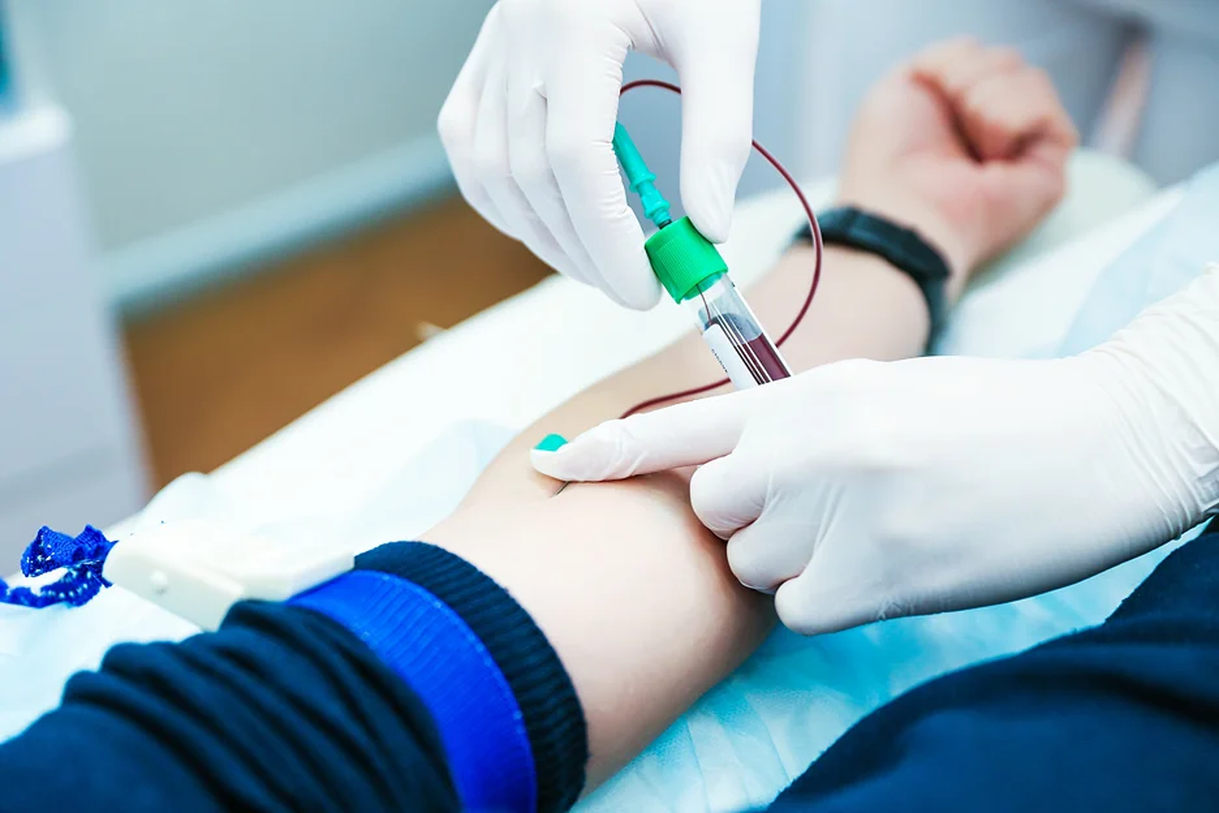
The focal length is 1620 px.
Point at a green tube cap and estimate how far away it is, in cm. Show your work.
Position in the image: (683, 258)
Opposite edges: (660, 229), (702, 282)
Size in pixels = √((702 - 660)² + (282 - 229)²) = 68 px
True size ≈ 2.0 cm
Distance = focal length × true size / size in pixels = 1620 × 2.0 / 68 = 47.6 cm
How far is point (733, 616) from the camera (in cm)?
47.6
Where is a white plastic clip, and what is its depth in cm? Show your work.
Position in the image: (219, 567)
Opposite edges: (102, 572), (354, 562)
Size in pixels = √((354 - 102)² + (572 - 562)²) = 252 px
True size ≈ 6.7 cm
Distance = focal length × true size / size in pixels = 1620 × 6.7 / 252 = 43.1 cm
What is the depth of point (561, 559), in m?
0.46
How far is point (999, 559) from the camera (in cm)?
45.4
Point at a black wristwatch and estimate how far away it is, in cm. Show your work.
Position in the image: (888, 250)
Opposite edges: (825, 211), (946, 287)
Size in pixels = √((946 - 825)² + (287 - 211)²) = 143 px
True size ≈ 5.5 cm
Distance = focal length × true size / size in pixels = 1620 × 5.5 / 143 = 62.3 cm
